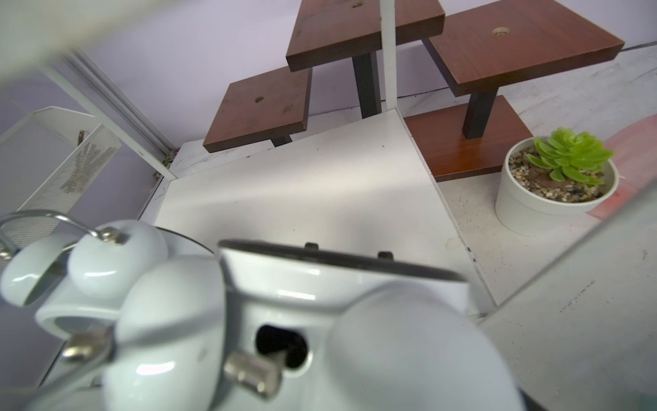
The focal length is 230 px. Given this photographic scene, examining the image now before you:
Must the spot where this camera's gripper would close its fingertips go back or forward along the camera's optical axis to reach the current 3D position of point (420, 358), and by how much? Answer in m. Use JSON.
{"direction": "back", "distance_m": 0.049}

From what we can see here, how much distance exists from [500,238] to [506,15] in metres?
0.268

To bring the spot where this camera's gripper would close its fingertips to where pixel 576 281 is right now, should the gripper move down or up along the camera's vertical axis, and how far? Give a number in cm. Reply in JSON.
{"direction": "down", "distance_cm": 3.5}

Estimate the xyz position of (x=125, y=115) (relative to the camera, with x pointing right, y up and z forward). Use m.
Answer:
(-0.525, 0.209, 0.603)

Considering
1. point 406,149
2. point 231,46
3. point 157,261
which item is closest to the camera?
point 157,261

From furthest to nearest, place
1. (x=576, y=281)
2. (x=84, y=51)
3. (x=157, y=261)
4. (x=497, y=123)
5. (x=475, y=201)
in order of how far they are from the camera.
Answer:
(x=84, y=51), (x=497, y=123), (x=475, y=201), (x=576, y=281), (x=157, y=261)

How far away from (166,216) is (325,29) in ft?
0.848

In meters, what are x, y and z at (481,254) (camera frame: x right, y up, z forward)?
(0.207, -0.066, 0.303)

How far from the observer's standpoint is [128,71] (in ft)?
1.744

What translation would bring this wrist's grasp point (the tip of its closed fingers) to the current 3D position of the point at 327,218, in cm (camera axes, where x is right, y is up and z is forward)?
(0.2, 3.7, 10.4)

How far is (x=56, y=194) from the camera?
1.208 feet

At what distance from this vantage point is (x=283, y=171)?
0.247 metres

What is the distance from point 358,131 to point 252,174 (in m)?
0.127

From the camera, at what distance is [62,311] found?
105mm

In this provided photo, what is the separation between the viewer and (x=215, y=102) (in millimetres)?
574

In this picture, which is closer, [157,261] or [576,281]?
[157,261]

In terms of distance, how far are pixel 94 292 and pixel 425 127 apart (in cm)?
47.1

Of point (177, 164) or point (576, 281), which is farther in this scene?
point (177, 164)

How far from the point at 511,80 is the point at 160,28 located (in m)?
0.599

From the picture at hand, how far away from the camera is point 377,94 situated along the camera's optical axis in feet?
1.085

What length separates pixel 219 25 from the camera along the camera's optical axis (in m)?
0.442

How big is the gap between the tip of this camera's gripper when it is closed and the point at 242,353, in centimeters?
4.4

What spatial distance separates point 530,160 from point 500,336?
0.596 ft

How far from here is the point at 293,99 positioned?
1.053ft

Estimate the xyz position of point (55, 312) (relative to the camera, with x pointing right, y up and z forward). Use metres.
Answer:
(-0.124, -0.048, 0.106)

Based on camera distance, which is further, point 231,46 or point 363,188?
point 231,46

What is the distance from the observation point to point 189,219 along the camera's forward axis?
24.7 cm
